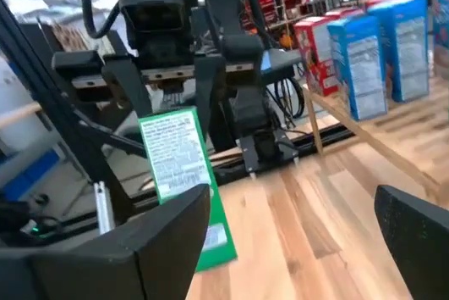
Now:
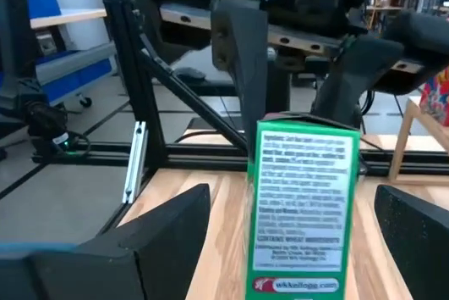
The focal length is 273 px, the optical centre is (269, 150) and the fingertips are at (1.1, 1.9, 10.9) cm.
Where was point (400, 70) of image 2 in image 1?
[240, 70]
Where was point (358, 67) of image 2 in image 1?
[203, 75]
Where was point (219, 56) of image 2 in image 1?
[121, 98]
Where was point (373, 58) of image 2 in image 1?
[209, 68]
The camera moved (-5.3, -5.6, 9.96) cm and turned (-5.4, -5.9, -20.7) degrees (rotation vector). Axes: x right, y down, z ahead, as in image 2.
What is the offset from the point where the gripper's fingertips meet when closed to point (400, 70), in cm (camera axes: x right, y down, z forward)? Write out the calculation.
Same point in image 1: (240, 70)
Lens distortion: small
Without the rotation = (240, 70) rotated by (5.4, 5.9, 20.7) degrees = (303, 41)
Disparity in x = 303 - 400 = -97 px
Pixels from centre = 303 - 269 = 34 px
Depth = (focal length × move right - pixels from centre × move ahead) / disparity = (273 × (-5.3) - 34 × 9.96) / (-97) = (-1446.9 - 338.64) / (-97) = -1785.54 / (-97) = 18.4 cm
Right of the camera = (x - centre x) × depth / focal length = (400 - 269) × 18.4 / 273 = 8.8 cm
Down from the camera = (y - centre y) × depth / focal length = (70 - 150) × 18.4 / 273 = -5.4 cm
Offset = (right, down, depth) - fingertips = (8.8, -5.4, 18.4) - (1.1, 1.9, 10.9) = (7.7, -7.3, 7.5) cm
Between the fingers? no
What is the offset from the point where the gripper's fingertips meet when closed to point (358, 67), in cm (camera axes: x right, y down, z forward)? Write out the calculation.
Same point in image 1: (203, 75)
Lens distortion: small
Without the rotation = (203, 75) rotated by (5.4, 5.9, 20.7) degrees = (266, 34)
Disparity in x = 266 - 358 = -92 px
Pixels from centre = 266 - 269 = -3 px
Depth = (focal length × move right - pixels from centre × move ahead) / disparity = (273 × (-5.3) - (-3) × 9.96) / (-92) = (-1446.9 - (-29.88)) / (-92) = -1417.02 / (-92) = 15.4 cm
Right of the camera = (x - centre x) × depth / focal length = (358 - 269) × 15.4 / 273 = 5.0 cm
Down from the camera = (y - centre y) × depth / focal length = (67 - 150) × 15.4 / 273 = -4.7 cm
Offset = (right, down, depth) - fingertips = (5.0, -4.7, 15.4) - (1.1, 1.9, 10.9) = (3.9, -6.6, 4.5) cm
Between the fingers? no
